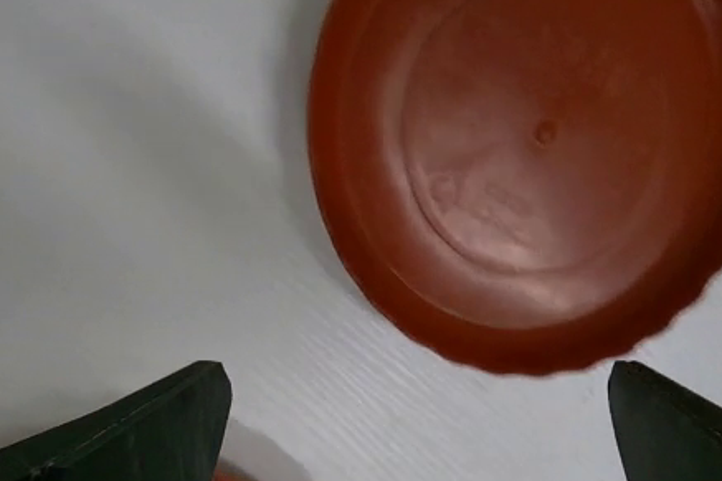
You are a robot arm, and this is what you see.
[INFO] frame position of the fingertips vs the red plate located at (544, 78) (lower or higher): Lower.
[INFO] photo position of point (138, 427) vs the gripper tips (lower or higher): Lower.
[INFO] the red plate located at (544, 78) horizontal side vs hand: Right.
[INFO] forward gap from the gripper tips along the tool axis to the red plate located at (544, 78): 0.125 m.
